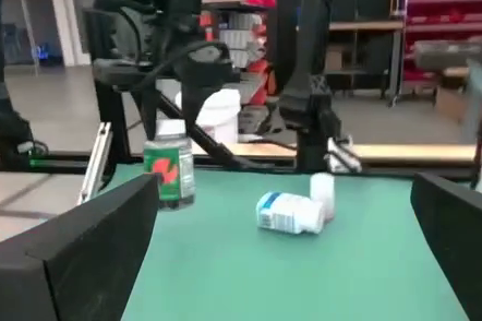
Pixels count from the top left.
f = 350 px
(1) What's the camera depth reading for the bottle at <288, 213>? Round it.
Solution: The camera is 18 inches from the bottle at <288, 213>.
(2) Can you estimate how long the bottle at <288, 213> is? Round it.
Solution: It comes to about 3 inches.
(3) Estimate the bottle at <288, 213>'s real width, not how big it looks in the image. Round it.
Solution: Roughly 2 inches.
